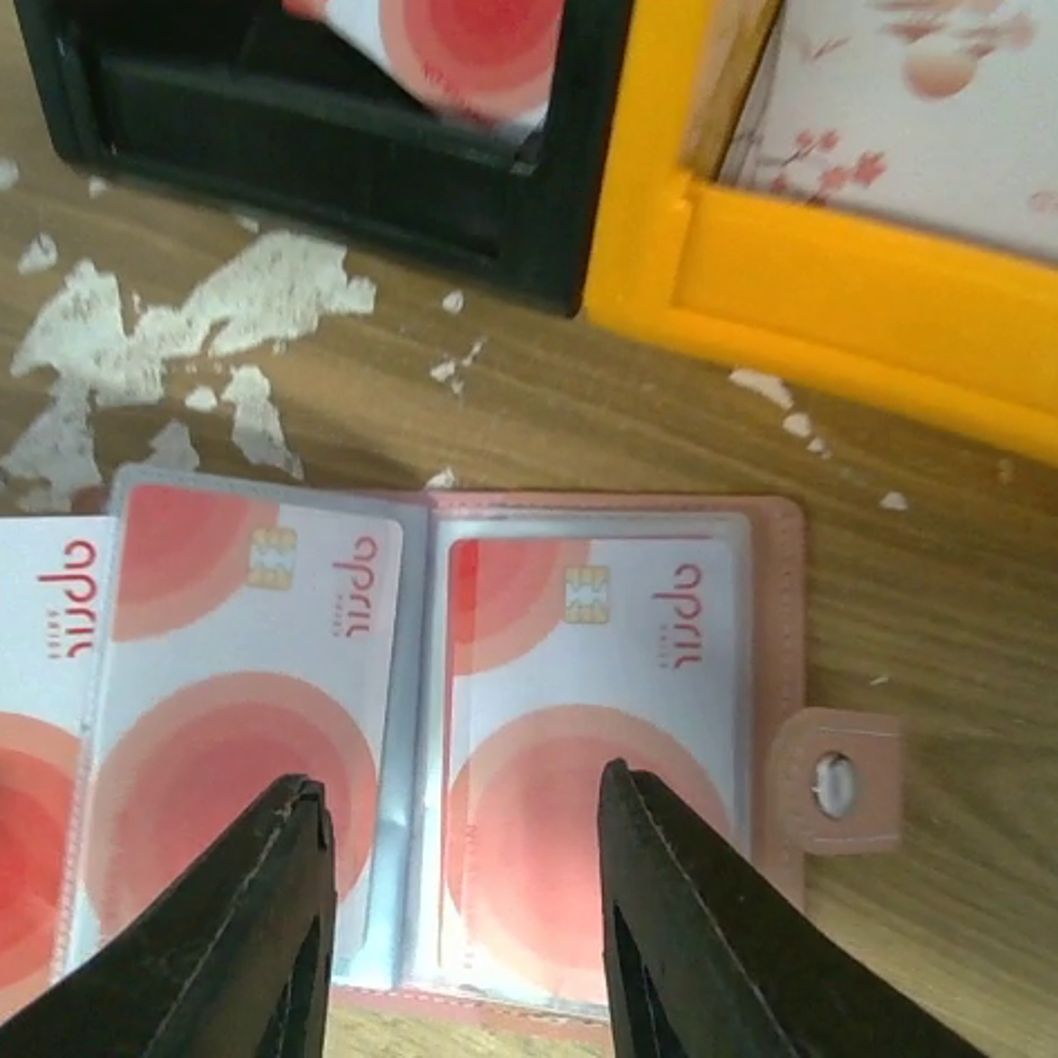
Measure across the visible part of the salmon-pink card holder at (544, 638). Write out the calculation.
Real span ≈ 13.6 cm
Edge pixels: (87, 738), (898, 778)
Span in the image = √((898 − 87)² + (778 − 738)²) = 812 px
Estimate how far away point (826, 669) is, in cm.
16.7
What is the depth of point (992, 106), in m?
0.161
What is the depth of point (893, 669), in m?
0.164
